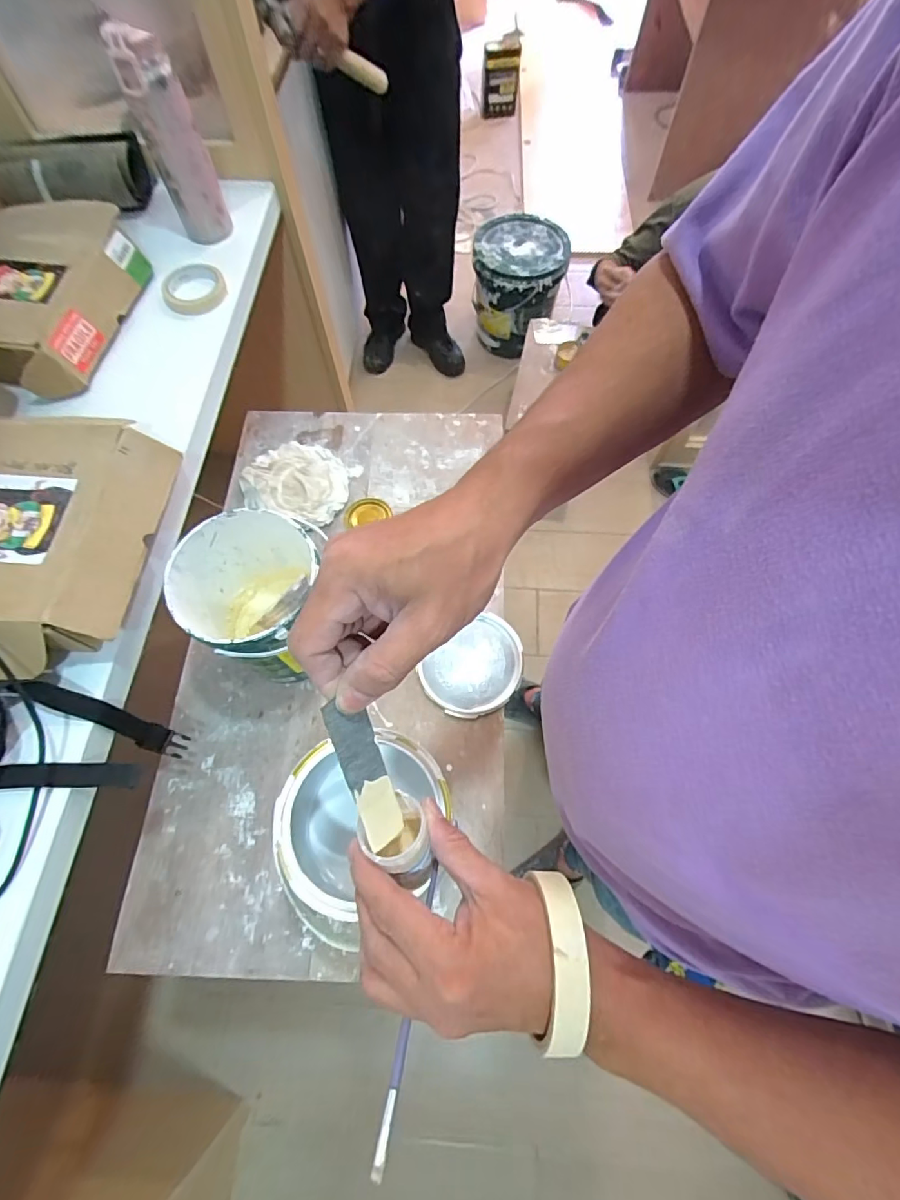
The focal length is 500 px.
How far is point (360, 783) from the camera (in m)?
0.28
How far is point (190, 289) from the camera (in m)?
0.81
